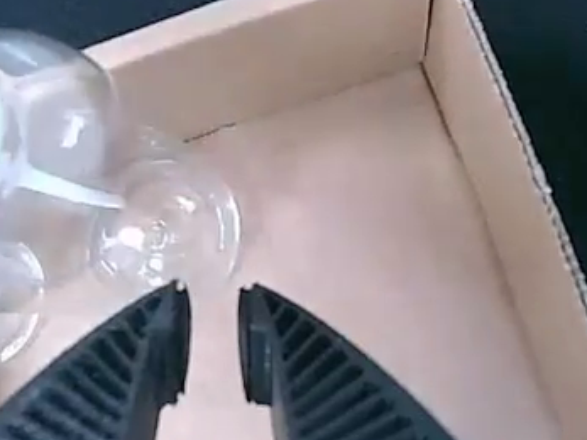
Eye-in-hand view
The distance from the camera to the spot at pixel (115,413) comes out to 9.9 cm.
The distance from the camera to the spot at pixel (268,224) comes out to 18.1 cm.
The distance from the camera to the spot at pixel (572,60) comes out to 17.6 cm.
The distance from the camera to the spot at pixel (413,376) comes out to 17.3 cm.
